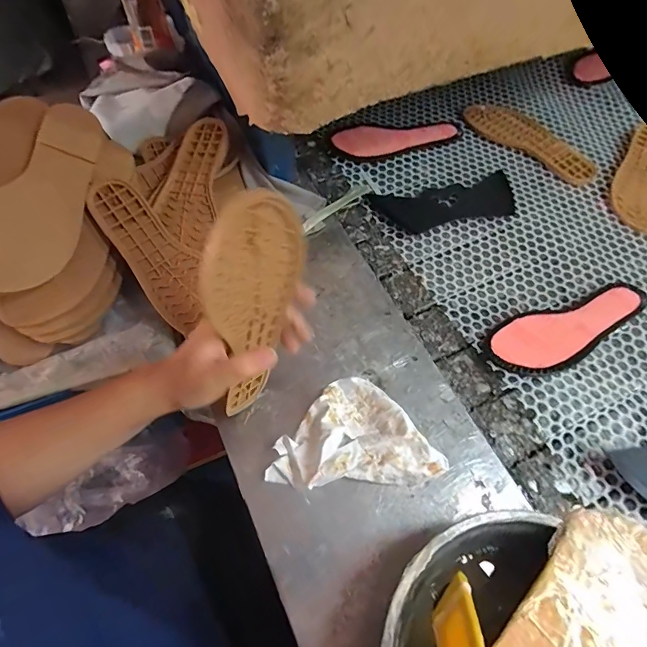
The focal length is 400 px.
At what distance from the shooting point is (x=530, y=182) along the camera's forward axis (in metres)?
0.62

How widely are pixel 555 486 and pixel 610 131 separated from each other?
603 mm

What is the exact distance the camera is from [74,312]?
1.388ft

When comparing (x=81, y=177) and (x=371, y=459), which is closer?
(x=371, y=459)

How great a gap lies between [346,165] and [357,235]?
133 millimetres

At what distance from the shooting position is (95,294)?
1.430 ft

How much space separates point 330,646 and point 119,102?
717 mm

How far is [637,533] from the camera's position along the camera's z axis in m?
0.30

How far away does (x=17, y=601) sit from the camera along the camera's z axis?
22.3cm

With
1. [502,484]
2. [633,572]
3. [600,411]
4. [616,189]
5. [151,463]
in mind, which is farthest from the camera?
[151,463]

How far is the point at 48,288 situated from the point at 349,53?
15.64 inches

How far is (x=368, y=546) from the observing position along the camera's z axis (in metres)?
0.35

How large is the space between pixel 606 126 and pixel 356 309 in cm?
57.5

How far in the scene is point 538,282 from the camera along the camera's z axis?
52.8 cm

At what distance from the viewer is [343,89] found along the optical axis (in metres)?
0.44

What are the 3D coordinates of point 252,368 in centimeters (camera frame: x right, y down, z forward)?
(-5.2, 3.3, 29.3)

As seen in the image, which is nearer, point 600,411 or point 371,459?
point 371,459

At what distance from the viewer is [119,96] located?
598 millimetres

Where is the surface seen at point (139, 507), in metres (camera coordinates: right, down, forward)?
(-0.224, 0.224, 0.485)

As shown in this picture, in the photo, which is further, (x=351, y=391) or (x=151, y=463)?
(x=151, y=463)

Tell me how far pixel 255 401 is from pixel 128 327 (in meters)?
0.17

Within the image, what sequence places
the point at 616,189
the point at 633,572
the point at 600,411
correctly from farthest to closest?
the point at 616,189 > the point at 600,411 > the point at 633,572

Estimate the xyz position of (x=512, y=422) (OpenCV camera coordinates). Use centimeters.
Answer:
(20.6, 10.8, 43.7)
